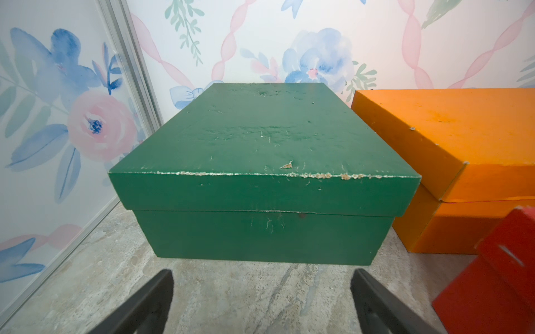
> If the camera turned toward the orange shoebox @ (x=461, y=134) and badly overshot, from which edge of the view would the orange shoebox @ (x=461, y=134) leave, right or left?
Left
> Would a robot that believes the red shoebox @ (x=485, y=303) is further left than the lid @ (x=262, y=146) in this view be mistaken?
Yes
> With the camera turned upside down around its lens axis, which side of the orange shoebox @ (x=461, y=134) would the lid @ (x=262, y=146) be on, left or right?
Right
